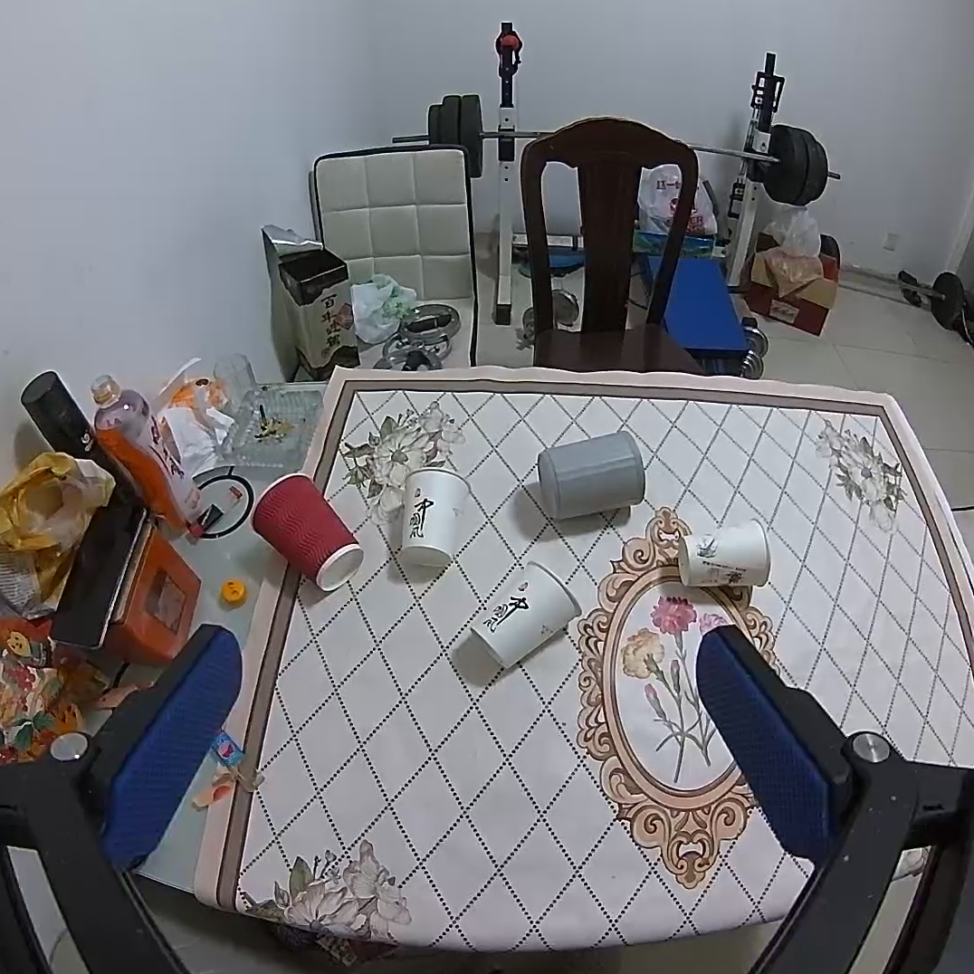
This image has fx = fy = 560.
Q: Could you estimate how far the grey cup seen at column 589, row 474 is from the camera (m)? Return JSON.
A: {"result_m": 0.554}
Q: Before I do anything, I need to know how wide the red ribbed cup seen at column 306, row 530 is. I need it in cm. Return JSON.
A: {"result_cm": 7.1}
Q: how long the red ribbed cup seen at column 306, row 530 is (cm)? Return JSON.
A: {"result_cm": 12.5}
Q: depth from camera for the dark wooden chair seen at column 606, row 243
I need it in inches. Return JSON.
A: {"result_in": 46.2}
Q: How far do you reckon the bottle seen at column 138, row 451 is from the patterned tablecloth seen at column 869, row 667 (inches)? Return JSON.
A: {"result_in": 32.1}
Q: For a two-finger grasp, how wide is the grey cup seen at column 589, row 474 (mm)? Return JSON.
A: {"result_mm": 78}
